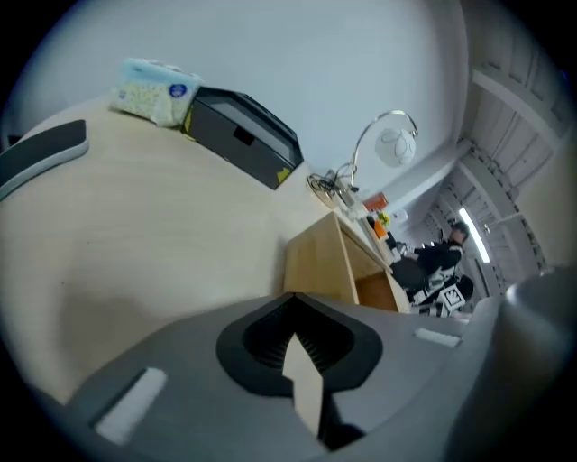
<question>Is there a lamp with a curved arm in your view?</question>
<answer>Yes, a lamp with a curved arm stands towards the back.</answer>
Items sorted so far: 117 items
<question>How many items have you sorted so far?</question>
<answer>117 items</answer>
<question>please estimate depth for the box located at (339,263)
(in cm) Digits only.</question>
<answer>11.2</answer>
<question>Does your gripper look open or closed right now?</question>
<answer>It looks closed.</answer>
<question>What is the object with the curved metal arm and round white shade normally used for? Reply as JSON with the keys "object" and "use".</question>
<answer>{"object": "lamp", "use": "giving light"}</answer>
